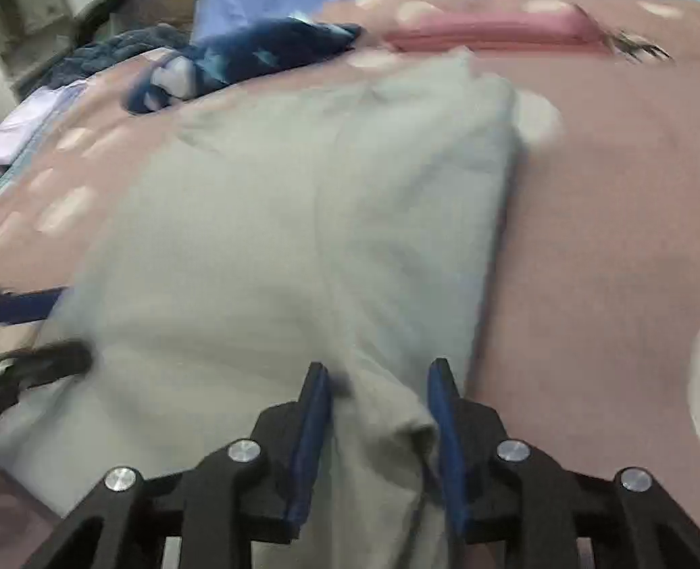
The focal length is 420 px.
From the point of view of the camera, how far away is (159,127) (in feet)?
1.304

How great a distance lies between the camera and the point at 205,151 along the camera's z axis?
26.3 cm

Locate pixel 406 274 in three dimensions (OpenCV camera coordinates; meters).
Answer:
(0.019, -0.003, 0.137)

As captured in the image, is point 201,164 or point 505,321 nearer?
point 505,321

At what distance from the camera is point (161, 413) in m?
0.137

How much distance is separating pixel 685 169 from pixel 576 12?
0.779 feet

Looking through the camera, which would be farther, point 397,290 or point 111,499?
point 397,290

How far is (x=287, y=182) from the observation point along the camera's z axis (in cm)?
20.3

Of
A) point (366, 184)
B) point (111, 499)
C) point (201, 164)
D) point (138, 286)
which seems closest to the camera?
point (111, 499)

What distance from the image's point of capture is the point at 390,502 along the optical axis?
9.0 cm

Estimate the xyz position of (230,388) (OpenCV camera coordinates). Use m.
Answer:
(-0.042, 0.036, 0.137)

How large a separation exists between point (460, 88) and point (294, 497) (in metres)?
0.210

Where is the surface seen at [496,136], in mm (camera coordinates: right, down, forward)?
(65, -66, 167)

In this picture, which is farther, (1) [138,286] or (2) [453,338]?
(1) [138,286]

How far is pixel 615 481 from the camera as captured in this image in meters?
0.061

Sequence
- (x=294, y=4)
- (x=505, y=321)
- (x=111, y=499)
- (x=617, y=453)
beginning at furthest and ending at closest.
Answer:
1. (x=294, y=4)
2. (x=505, y=321)
3. (x=617, y=453)
4. (x=111, y=499)

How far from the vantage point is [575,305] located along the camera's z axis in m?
0.113

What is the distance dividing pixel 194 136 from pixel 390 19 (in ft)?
1.405

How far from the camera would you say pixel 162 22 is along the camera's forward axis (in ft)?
3.504

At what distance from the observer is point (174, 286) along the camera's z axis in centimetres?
17.9

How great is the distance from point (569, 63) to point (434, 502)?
28.7 cm

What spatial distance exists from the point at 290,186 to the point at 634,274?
6.15 inches
